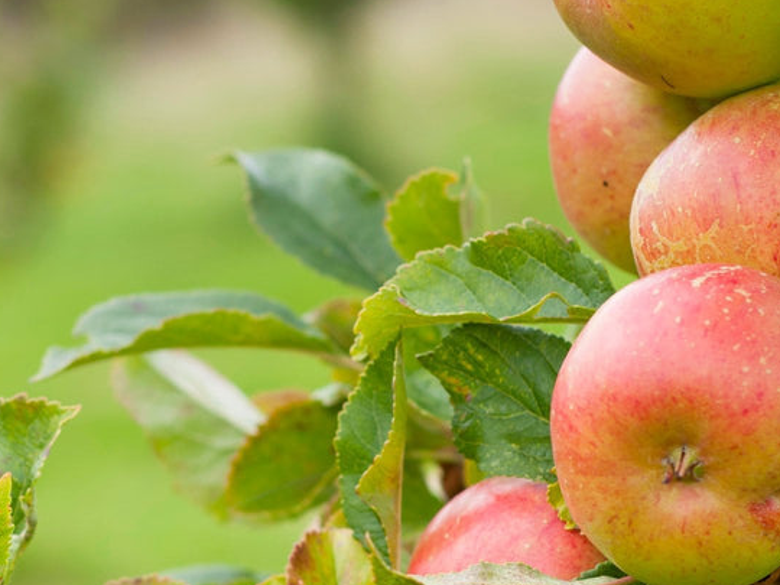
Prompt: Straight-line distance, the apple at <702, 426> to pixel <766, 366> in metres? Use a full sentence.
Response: The estimated distance from pixel <766, 366> to the apple at <702, 426> is 0.018 meters.

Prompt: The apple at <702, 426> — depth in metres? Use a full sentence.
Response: The estimated depth of the apple at <702, 426> from the camera is 0.506 meters.

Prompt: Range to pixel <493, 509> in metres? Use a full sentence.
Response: Pixel <493, 509> has a depth from the camera of 0.575 meters.

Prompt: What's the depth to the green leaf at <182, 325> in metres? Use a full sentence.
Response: The z-distance from the camera to the green leaf at <182, 325> is 0.649 meters.

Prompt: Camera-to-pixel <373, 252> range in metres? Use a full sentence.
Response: Relative to the camera, pixel <373, 252> sits at a depth of 0.715 meters.

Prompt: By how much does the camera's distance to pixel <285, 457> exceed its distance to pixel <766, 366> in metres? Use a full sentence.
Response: The range offset of pixel <285, 457> beyond pixel <766, 366> is 0.183 meters.

